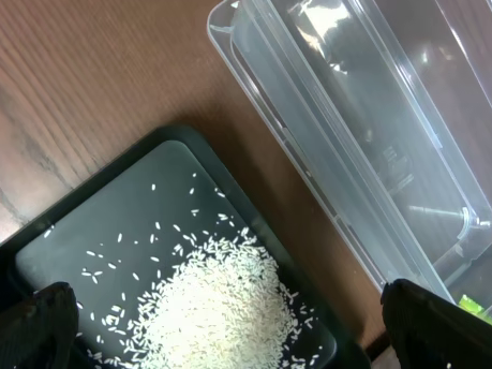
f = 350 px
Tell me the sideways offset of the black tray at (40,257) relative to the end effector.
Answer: 145 millimetres to the left
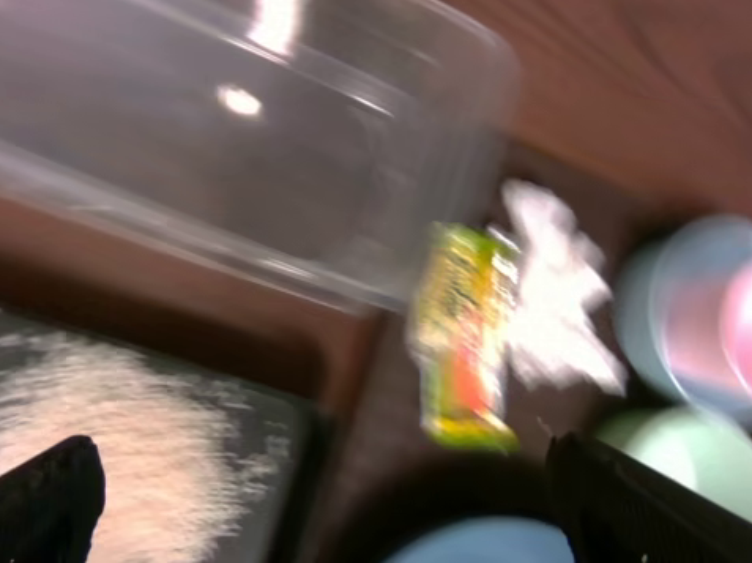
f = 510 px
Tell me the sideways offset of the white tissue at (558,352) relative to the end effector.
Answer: 147 millimetres to the right
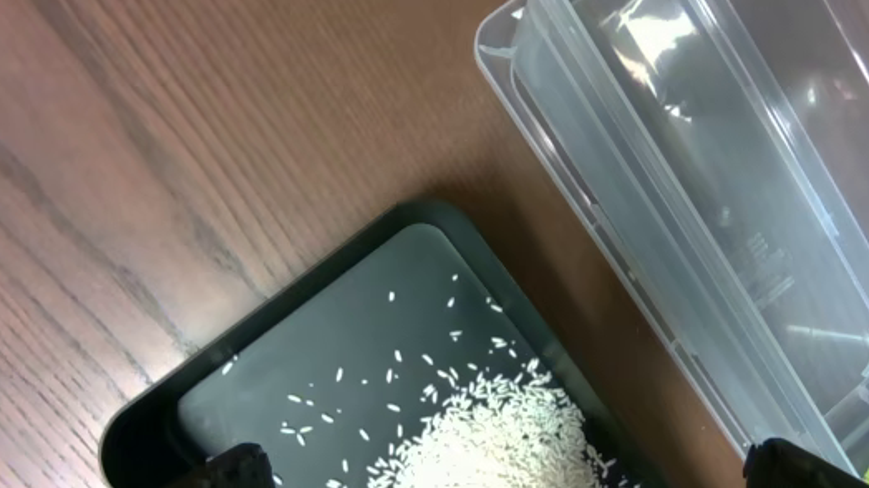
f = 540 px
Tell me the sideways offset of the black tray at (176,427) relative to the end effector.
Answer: 164 millimetres to the left
